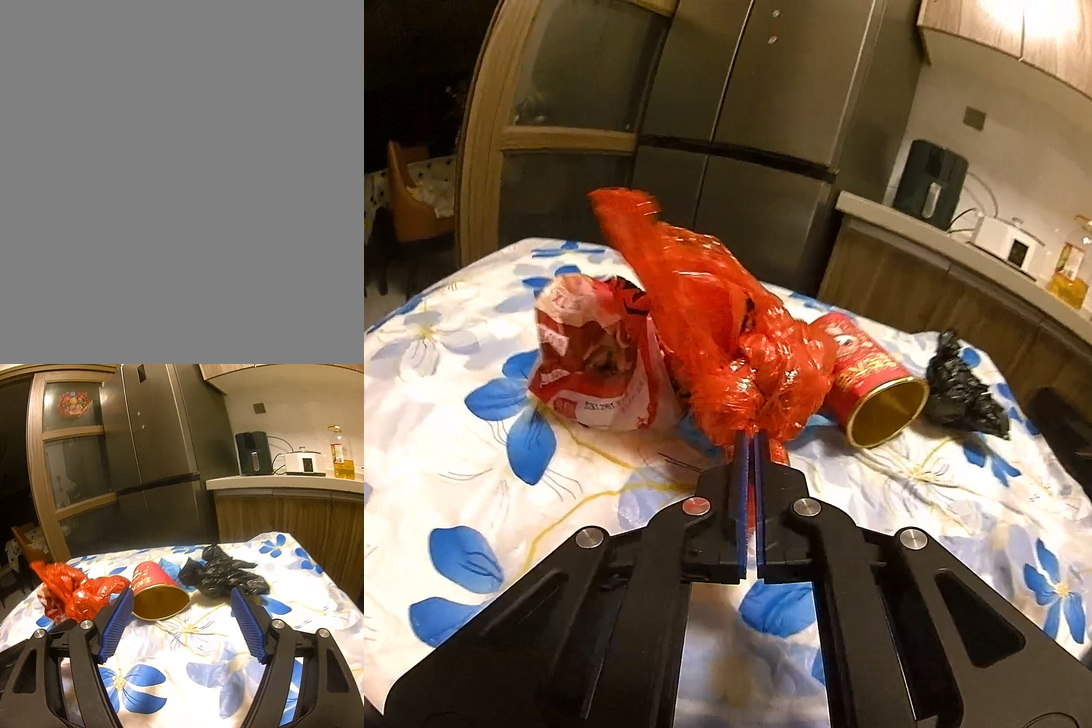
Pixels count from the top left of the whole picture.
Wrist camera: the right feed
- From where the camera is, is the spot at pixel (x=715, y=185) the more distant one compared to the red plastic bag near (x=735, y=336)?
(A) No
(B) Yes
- (B) Yes
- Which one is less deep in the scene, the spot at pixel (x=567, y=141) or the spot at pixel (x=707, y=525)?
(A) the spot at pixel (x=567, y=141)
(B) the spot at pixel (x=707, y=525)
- (B) the spot at pixel (x=707, y=525)
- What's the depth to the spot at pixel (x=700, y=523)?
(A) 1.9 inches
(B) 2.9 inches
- (B) 2.9 inches
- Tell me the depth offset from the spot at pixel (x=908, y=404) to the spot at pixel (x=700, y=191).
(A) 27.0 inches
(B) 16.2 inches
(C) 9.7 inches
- (A) 27.0 inches
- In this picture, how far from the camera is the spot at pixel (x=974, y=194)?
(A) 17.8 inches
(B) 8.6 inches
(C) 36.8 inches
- (C) 36.8 inches
